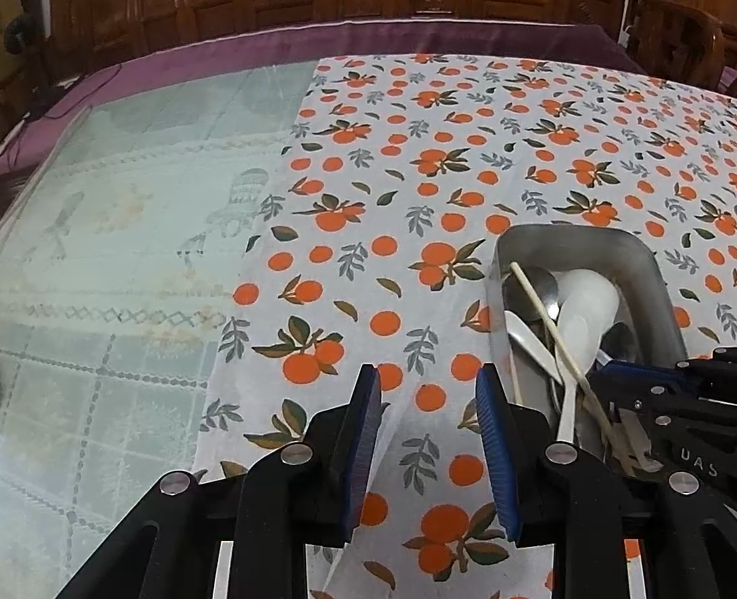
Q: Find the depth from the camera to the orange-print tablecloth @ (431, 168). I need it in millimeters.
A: approximately 397 millimeters
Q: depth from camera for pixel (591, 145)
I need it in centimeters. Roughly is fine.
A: approximately 40 centimeters
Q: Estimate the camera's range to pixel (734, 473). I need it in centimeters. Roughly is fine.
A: approximately 8 centimeters
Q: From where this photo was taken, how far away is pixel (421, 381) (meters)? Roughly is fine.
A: approximately 0.27 meters
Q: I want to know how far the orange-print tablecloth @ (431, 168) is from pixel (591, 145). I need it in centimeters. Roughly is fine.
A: approximately 20 centimeters
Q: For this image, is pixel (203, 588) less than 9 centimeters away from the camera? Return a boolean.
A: true
